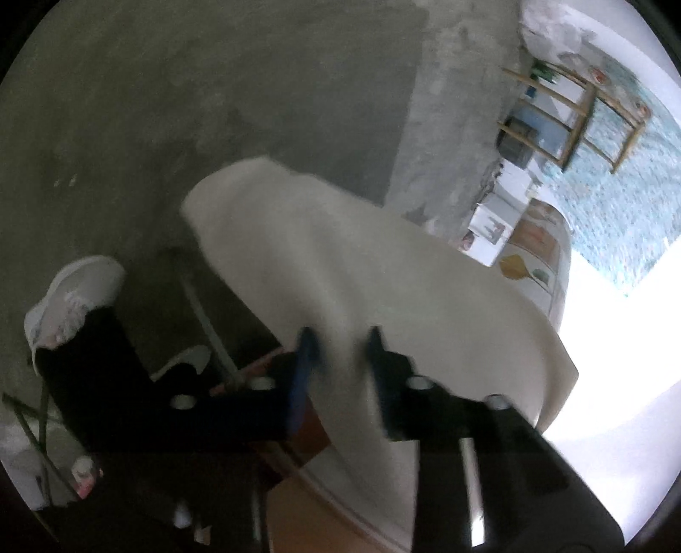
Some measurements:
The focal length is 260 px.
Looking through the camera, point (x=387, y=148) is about 52 cm away.
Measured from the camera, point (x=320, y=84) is 32 cm away.
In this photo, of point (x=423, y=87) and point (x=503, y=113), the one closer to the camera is point (x=423, y=87).
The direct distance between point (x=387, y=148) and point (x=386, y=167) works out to 5 cm.
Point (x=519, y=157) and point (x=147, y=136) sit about 153 cm from each other.
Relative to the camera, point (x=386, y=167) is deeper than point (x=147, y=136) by 37 cm.
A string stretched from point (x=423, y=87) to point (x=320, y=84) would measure 31 cm.
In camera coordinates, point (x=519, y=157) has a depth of 105 cm.
